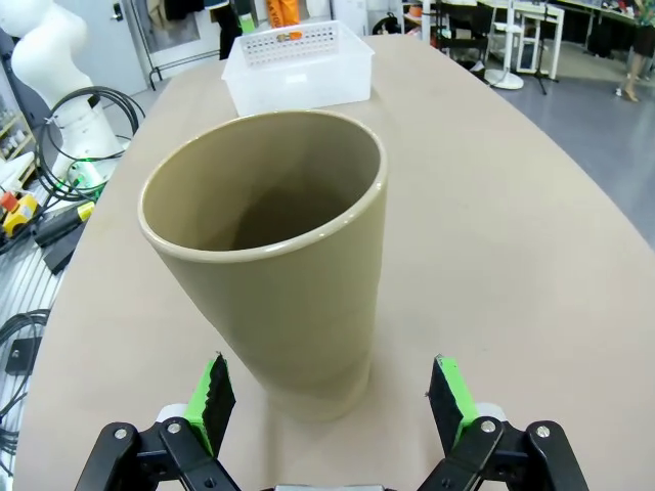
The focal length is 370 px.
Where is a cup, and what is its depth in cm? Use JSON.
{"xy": [274, 261], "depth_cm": 9.2}
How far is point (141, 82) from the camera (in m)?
3.38
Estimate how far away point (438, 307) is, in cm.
25.9
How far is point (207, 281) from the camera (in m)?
0.10
